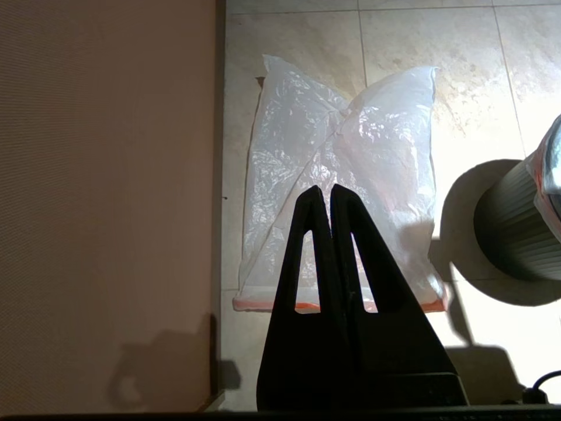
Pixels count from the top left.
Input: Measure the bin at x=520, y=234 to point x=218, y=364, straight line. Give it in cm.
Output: 54.2 cm
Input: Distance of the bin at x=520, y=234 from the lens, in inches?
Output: 22.3 in
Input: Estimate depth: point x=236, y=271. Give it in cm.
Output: 72.9 cm
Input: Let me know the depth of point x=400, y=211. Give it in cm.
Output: 63.2 cm
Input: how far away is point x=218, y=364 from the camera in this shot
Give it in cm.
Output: 67.4 cm
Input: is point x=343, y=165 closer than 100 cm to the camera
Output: yes
